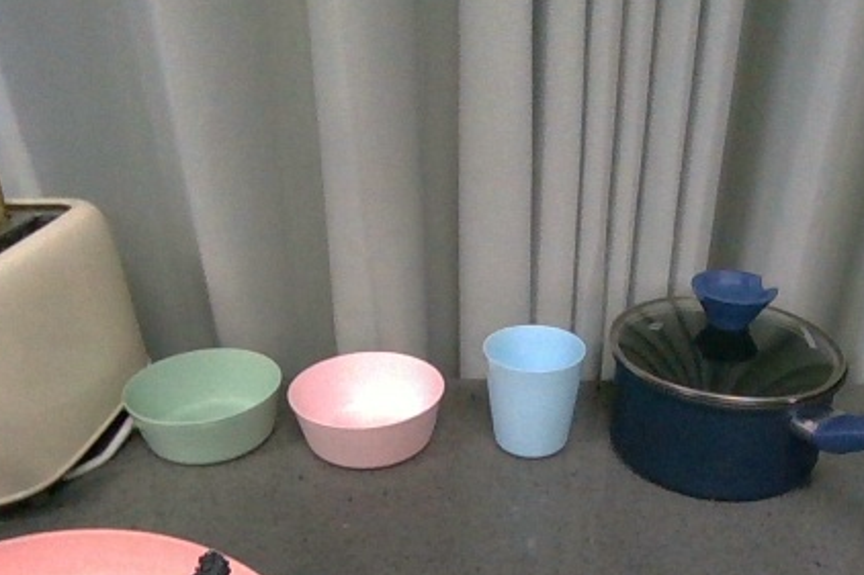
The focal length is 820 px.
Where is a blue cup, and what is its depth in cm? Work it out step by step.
Location: (545, 395)
Edge pixels: (534, 326), (534, 457)
Size in the image = 457 - 326 = 131 px
True size ≈ 10.3 cm
Depth = focal length * true size / size in the image = 820 * 10.3 / 131 = 64.5 cm
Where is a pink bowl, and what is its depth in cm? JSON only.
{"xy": [363, 406], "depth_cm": 66.7}
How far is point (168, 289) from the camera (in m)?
0.719
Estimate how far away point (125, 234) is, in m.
0.686
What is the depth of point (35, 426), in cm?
53.8
